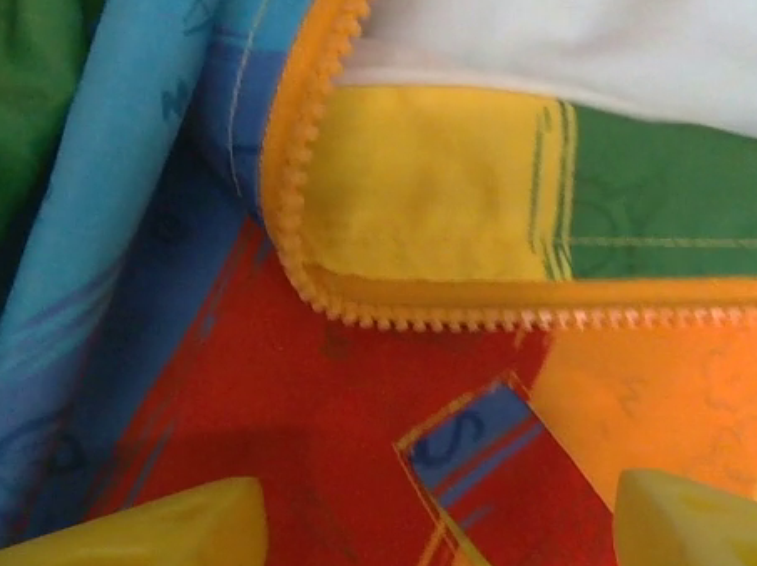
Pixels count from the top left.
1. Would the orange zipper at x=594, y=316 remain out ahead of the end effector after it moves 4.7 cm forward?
nope
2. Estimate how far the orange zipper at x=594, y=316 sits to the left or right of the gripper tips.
0.028 m to the right, more or less.
